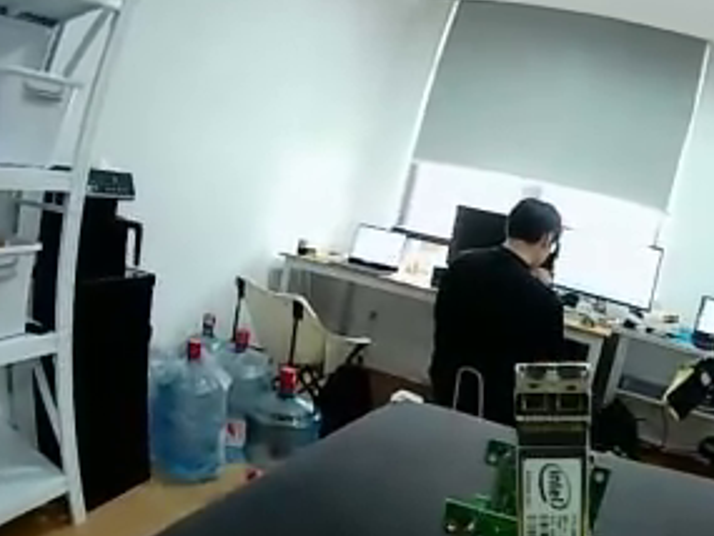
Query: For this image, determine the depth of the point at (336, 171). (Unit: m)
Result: 3.13
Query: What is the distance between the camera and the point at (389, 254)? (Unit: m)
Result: 2.88
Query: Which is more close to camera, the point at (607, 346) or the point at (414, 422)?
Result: point at (414, 422)
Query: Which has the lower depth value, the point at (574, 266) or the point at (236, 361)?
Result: point at (236, 361)
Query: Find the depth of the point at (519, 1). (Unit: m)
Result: 2.95
